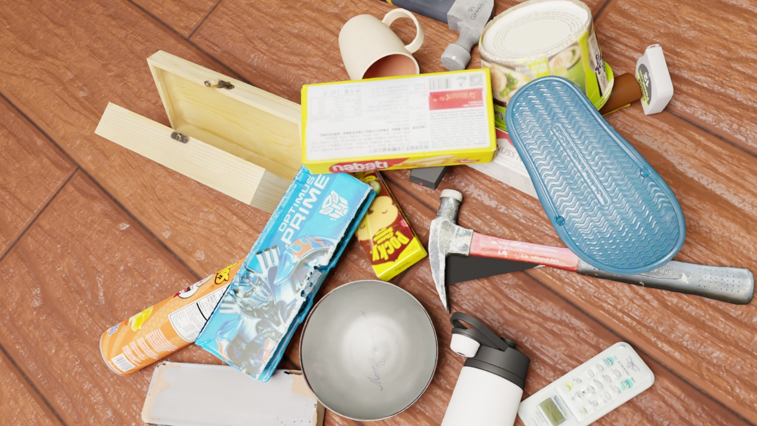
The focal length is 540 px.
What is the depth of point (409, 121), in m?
0.555
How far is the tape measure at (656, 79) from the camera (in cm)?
60.8
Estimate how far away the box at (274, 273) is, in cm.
59.4
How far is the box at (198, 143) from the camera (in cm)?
68.8
